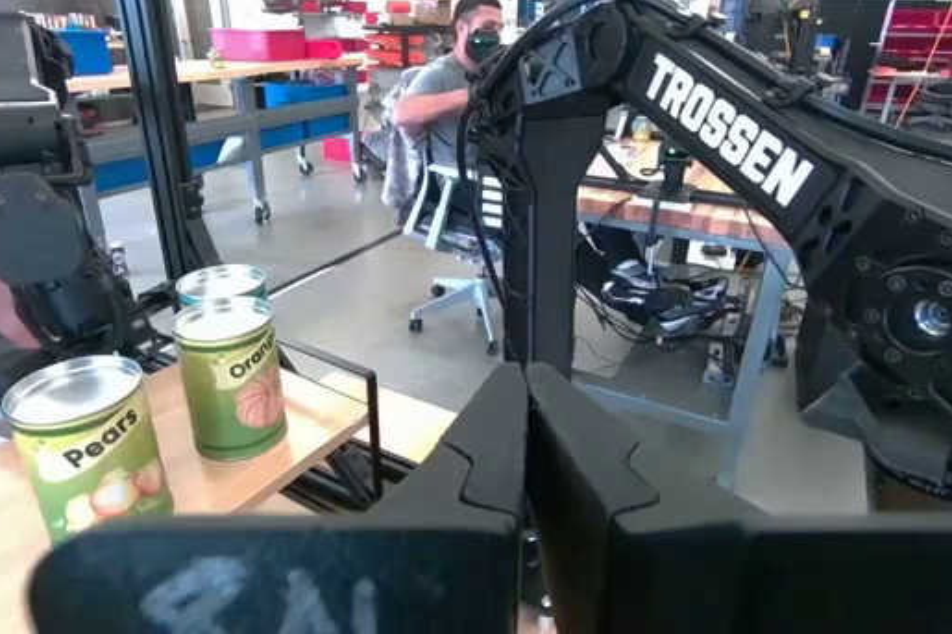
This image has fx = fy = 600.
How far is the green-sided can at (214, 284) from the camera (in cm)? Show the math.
Physical size ≈ 6.6 cm
Edge pixels: (176, 288), (264, 279)
Size in pixels = √((264 - 176)² + (288 - 279)²) = 88 px
Depth = focal length × physical size / size in pixels = 600 × 6.6 / 88 = 45.0 cm
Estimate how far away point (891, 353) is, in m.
0.202
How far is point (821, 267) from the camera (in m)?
0.219
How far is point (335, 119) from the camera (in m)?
4.035
